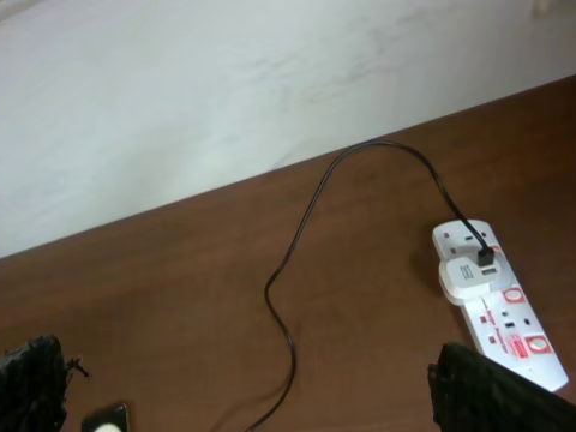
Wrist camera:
Please tell me the depth of pixel x=174, y=177 as seen from the camera.
Pixel x=174, y=177 sits about 63.0 cm away.
Please tell me the depth of pixel x=544, y=199 as seen from the camera.
Pixel x=544, y=199 sits about 52.9 cm away.
Please tell me the depth of pixel x=53, y=307 as seen from the camera.
Pixel x=53, y=307 sits about 63.0 cm away.
Please tell me the depth of pixel x=564, y=343 as seen from the camera.
Pixel x=564, y=343 sits about 44.0 cm away.
